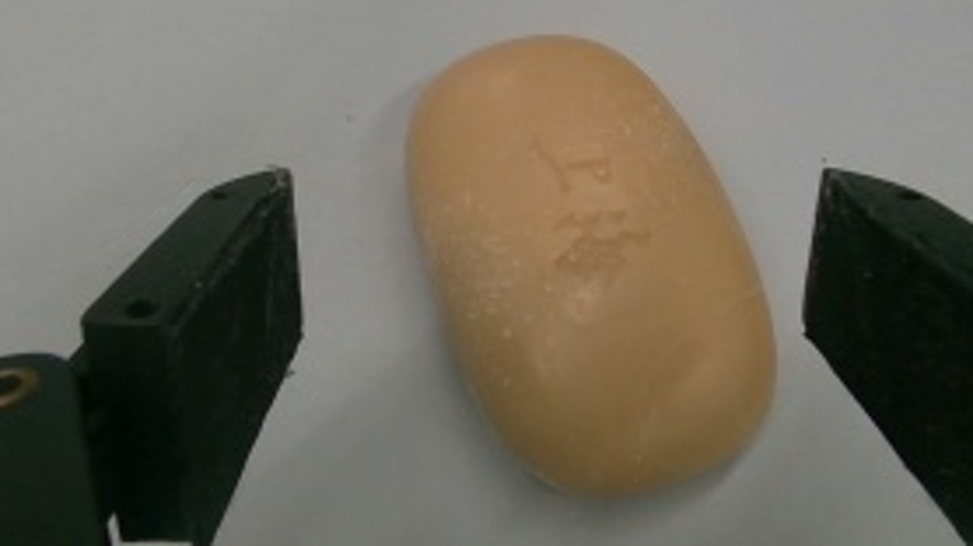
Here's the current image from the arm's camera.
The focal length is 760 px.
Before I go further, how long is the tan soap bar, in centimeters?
about 8.9 cm

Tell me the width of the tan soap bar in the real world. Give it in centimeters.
about 5.6 cm

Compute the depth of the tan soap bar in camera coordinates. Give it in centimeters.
about 13.2 cm

